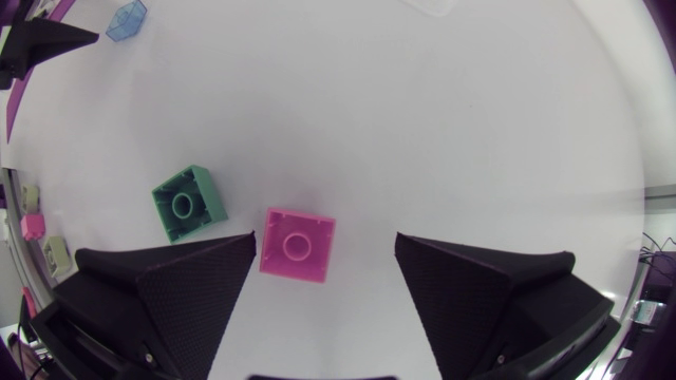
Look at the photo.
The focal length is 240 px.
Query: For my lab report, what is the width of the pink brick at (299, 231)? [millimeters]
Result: about 31mm
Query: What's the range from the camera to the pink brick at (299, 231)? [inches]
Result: about 4.3in
